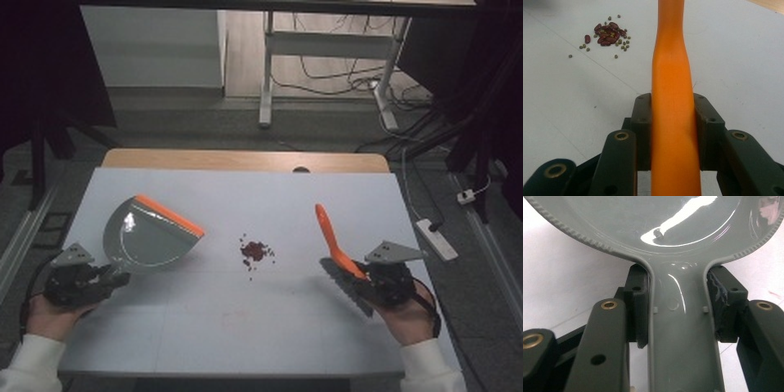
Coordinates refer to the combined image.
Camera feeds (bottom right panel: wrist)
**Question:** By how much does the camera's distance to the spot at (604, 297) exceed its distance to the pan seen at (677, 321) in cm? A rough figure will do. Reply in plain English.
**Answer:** 7 centimeters behind.

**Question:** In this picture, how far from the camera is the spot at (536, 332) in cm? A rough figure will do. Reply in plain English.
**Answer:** Depth: 6 centimeters.

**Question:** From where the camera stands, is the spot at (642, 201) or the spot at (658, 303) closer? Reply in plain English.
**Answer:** The spot at (658, 303) is nearer.

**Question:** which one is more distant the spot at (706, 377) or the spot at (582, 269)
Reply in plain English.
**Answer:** The spot at (582, 269).

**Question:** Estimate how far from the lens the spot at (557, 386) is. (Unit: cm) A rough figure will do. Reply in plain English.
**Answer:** 6 centimeters, roughly.

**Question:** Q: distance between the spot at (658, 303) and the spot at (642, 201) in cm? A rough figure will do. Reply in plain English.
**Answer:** Looks like 8 centimeters.

